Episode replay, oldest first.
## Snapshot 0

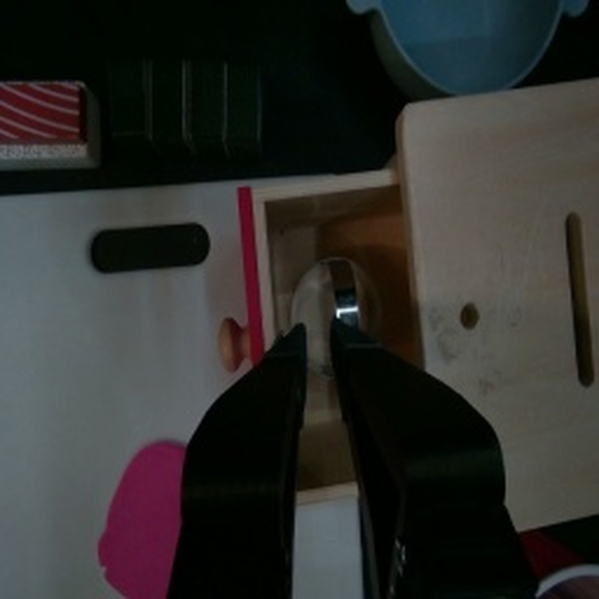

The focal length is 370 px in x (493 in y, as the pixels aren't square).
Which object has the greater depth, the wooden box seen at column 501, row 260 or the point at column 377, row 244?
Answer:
The point at column 377, row 244.
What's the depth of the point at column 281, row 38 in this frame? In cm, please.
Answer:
26.7 cm.
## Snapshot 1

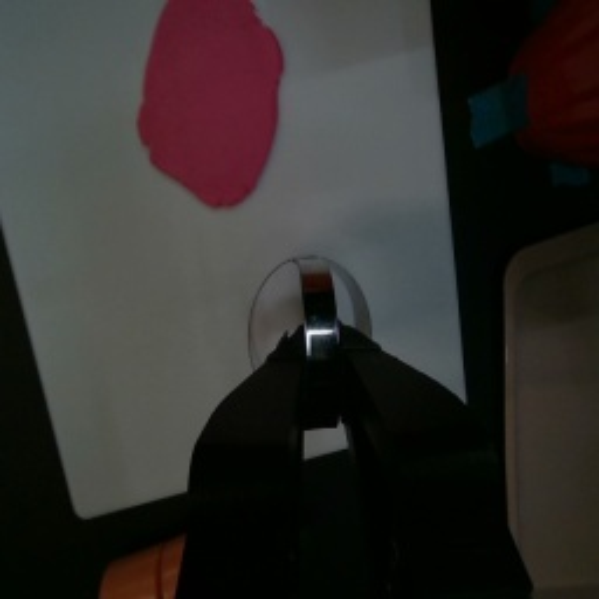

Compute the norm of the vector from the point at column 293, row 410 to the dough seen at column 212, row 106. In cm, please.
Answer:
16.4 cm.
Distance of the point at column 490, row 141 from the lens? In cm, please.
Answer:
22.6 cm.
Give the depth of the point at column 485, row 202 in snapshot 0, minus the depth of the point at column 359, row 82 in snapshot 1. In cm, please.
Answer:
-4.1 cm.
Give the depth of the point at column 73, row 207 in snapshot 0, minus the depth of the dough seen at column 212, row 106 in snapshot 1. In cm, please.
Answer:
4.7 cm.
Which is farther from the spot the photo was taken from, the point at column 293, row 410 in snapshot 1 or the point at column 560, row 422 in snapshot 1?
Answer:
The point at column 560, row 422 in snapshot 1.
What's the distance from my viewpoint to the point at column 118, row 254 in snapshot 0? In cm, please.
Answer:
25.2 cm.
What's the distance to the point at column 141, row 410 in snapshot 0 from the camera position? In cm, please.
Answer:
25.3 cm.
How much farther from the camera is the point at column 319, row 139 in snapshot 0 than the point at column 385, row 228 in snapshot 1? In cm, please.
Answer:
4.7 cm.
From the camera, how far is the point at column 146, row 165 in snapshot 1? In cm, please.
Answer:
20.7 cm.
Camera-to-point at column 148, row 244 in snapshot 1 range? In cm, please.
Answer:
21.2 cm.
